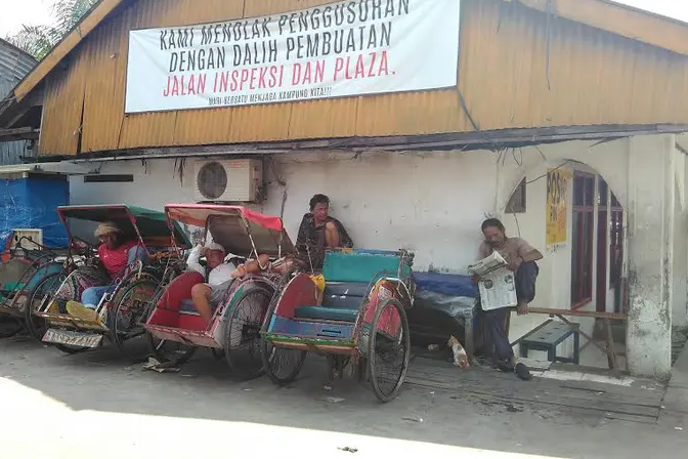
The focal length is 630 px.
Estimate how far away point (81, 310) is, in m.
7.03
